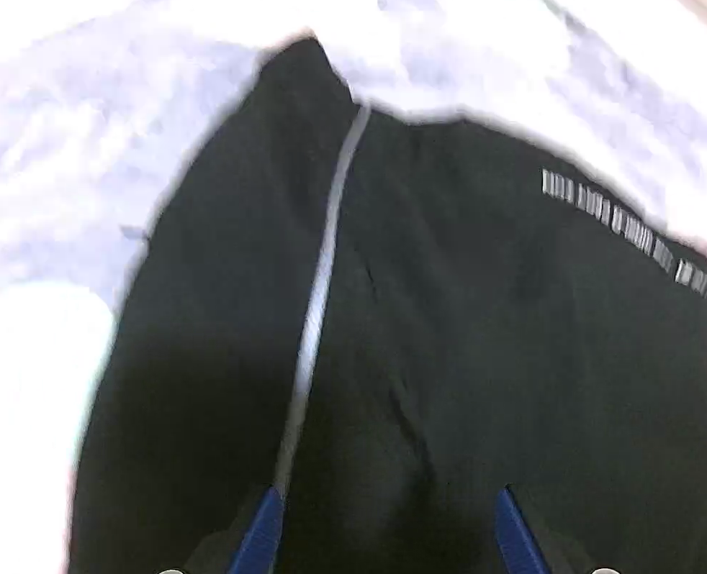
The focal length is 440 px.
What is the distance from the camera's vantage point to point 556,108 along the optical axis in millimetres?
461

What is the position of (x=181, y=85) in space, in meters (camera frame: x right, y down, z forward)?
(-0.138, -0.166, 0.311)

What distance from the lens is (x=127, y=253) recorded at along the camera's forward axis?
0.24 m

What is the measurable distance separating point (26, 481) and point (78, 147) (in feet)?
0.72

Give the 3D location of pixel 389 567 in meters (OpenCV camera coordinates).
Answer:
(0.013, 0.110, 0.150)

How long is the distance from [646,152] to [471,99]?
28.3cm

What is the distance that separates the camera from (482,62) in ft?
1.49

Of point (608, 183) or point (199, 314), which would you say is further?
point (608, 183)

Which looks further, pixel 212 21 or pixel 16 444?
pixel 212 21

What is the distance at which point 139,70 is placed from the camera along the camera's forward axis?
0.31m

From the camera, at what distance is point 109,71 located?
0.996 ft

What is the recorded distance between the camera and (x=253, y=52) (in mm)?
349

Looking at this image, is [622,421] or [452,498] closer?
[452,498]

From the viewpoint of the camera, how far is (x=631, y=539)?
0.16 metres

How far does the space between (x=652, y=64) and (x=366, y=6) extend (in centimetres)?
57.0

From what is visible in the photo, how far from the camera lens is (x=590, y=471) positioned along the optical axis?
6.96 inches

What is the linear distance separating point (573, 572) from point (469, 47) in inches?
20.96

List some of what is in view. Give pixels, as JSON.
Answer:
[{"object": "black garment", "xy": [472, 352]}]
